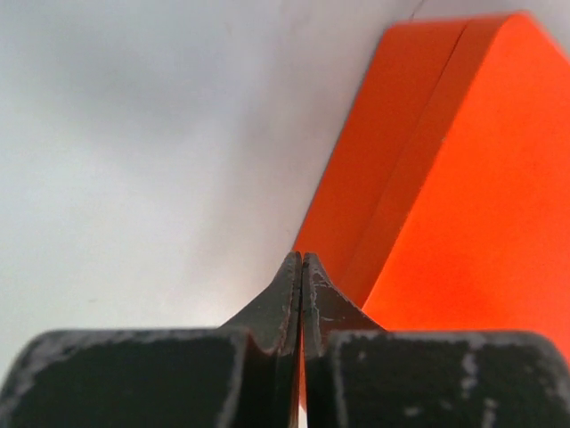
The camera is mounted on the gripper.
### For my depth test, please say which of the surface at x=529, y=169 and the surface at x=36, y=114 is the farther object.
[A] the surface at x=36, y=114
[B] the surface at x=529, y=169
[B] the surface at x=529, y=169

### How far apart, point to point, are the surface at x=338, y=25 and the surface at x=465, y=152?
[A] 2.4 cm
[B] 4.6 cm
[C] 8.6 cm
[C] 8.6 cm

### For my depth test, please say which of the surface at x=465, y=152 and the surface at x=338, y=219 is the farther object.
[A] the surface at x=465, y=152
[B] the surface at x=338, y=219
[B] the surface at x=338, y=219

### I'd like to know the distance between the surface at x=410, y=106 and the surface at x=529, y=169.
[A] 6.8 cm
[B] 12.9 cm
[A] 6.8 cm

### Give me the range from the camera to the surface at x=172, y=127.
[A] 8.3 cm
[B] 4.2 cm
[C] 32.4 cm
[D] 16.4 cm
[D] 16.4 cm

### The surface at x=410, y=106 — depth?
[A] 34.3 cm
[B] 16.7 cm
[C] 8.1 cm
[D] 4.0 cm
[B] 16.7 cm

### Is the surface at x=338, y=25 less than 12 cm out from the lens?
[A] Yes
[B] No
[B] No

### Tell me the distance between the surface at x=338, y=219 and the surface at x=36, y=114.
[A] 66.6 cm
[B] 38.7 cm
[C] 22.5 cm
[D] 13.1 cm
[D] 13.1 cm

